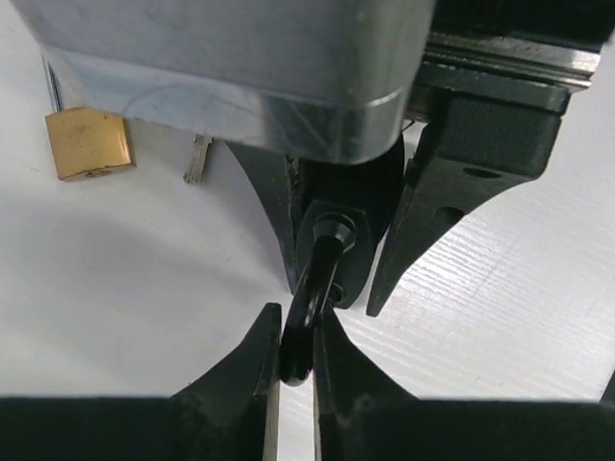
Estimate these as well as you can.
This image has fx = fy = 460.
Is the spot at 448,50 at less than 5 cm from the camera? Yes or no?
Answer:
no
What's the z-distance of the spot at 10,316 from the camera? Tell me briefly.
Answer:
Seen from the camera, the spot at 10,316 lies at a depth of 18.8 cm.
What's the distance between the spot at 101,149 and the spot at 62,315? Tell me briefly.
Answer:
distance from the spot at 101,149 to the spot at 62,315 is roughly 7.2 cm
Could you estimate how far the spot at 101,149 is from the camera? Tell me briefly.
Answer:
The depth of the spot at 101,149 is 17.9 cm.
